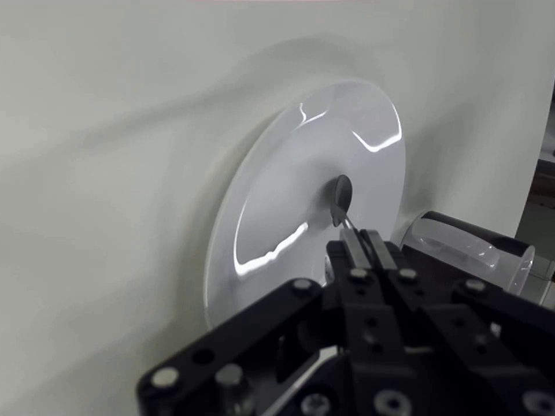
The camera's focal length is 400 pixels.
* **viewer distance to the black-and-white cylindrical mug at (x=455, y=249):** 34.9 centimetres
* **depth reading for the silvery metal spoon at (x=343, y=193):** 26.1 centimetres
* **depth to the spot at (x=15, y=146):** 13.0 centimetres
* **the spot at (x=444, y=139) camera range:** 38.9 centimetres
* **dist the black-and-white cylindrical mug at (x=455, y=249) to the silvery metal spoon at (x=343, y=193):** 15.2 centimetres
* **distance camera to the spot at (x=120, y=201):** 16.3 centimetres
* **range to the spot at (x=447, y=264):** 36.0 centimetres
